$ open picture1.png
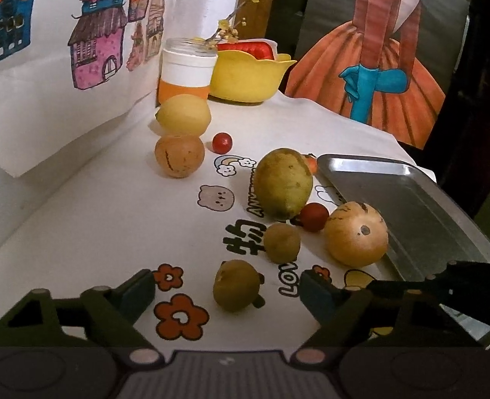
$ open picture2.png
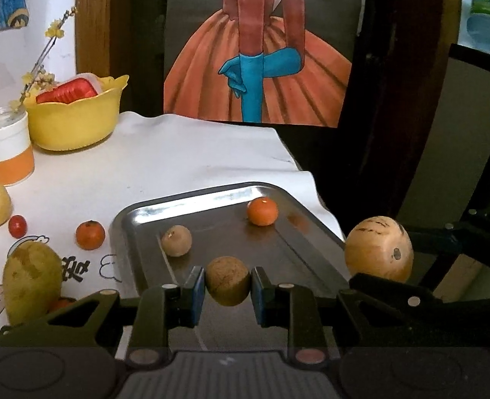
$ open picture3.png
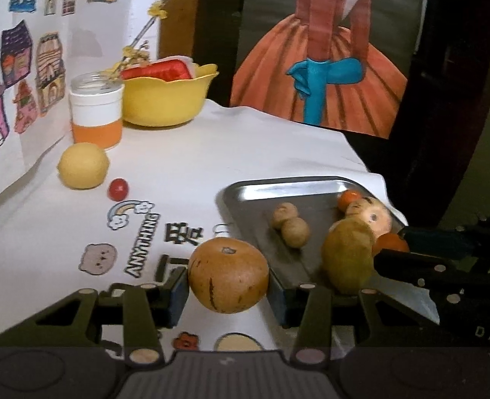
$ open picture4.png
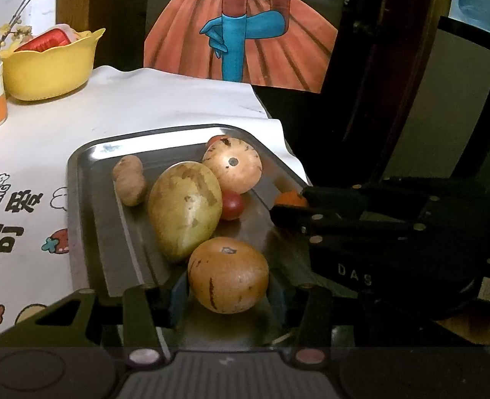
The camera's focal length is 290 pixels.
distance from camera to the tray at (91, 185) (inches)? 9.3 inches
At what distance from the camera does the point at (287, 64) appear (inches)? 33.0 inches
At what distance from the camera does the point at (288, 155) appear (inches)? 13.5 inches
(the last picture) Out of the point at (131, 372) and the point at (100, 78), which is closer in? the point at (131, 372)
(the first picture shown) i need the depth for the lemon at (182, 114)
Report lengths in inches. 12.0 inches
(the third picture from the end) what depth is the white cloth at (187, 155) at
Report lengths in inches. 17.4 inches
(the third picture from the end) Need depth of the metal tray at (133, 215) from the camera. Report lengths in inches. 11.2 inches
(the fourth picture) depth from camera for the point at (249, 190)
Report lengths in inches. 10.4 inches
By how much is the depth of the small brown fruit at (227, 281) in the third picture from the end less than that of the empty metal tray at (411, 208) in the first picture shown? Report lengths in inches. 7.1 inches
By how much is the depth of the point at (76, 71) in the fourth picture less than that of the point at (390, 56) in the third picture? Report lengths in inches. 16.0 inches
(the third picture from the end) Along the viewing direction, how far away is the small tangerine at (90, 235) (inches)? 9.4 inches
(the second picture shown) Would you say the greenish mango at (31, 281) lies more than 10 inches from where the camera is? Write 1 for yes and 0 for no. 0
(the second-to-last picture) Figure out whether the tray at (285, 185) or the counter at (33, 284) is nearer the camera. the counter
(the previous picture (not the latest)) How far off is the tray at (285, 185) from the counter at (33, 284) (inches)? 11.9 inches
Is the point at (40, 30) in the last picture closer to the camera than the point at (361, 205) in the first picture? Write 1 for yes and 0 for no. 0
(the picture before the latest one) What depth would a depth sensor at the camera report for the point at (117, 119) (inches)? 14.9 inches
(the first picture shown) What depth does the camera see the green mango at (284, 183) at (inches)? 8.7 inches
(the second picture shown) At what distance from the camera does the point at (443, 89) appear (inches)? 23.4 inches
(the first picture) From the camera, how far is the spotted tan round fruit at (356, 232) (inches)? 7.6 inches
